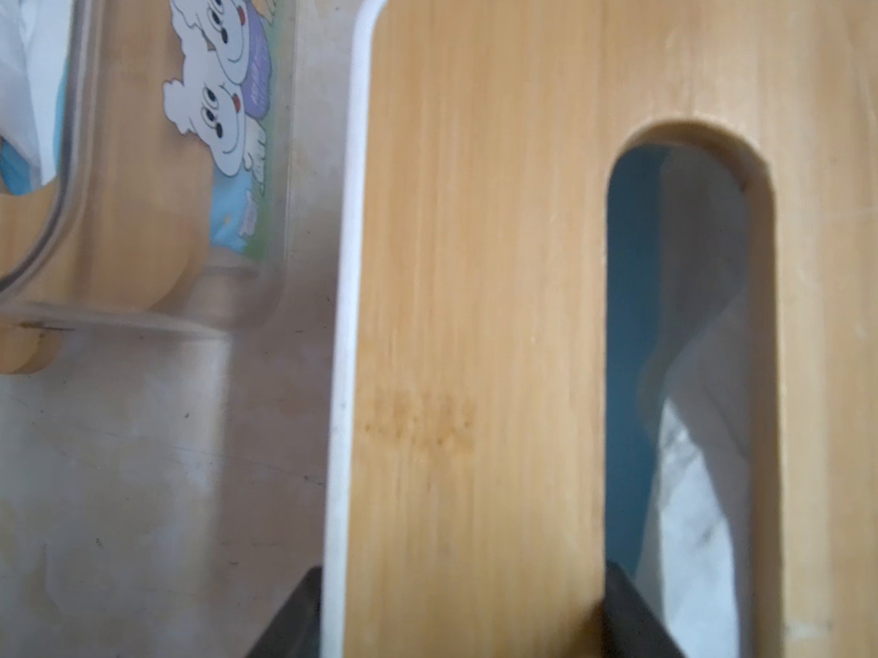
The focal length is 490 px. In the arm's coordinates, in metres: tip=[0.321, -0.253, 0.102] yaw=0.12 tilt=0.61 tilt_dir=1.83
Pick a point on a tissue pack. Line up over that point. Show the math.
Tissue pack: at (695, 491)
Where the gripper would land: (457, 595)
Error right in the image ≈ 0.043 m
Error up in the image ≈ 0.020 m
Image right, in the arm's axes = (cos(yaw), sin(yaw)) = (cos(0.12), sin(0.12)) = (0.993, 0.120)
Image up, in the arm's axes = (-sin(yaw), cos(yaw)) = (-0.120, 0.993)
Move = error right · image right + error up · image up = 0.043 · (0.993, 0.120) + 0.020 · (-0.120, 0.993) = (0.040, 0.025) m
New position = tip + move = (0.321, -0.253) + (0.040, 0.025) = (0.361, -0.228) m
Length of the move = √(0.040² + 0.025²) = 0.047 m
Lined up to begin with (within 0.02 m)? 0.047 ≥ 0.02, so no
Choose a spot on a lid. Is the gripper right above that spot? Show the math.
Lid: at (476, 265)
Where the gripper would land: (457, 595)
Error right in the image ≈ 0.005 m
Error up in the image ≈ 0.057 m
Image right, in the arm's axes = (cos(yaw), sin(yaw)) = (cos(0.12), sin(0.12)) = (0.993, 0.120)
Image up, in the arm's axes = (-sin(yaw), cos(yaw)) = (-0.120, 0.993)
Move = error right · image right + error up · image up = 0.005 · (0.993, 0.120) + 0.057 · (-0.120, 0.993) = (-0.002, 0.057) m
New position = tip + move = (0.321, -0.253) + (-0.002, 0.057) = (0.319, -0.196) m
Length of the move = √((-0.002)² + 0.057²) = 0.057 m
Lined up (within 0.02 m)? 0.057 ≥ 0.02, so no
